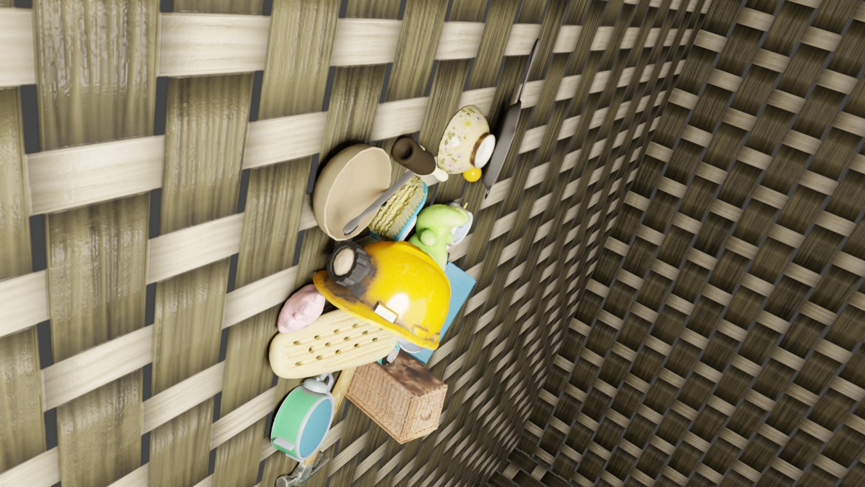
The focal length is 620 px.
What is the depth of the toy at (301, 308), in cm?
97.3
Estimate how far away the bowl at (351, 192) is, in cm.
93.2
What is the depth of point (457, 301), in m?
1.43
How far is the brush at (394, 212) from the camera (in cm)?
110.9
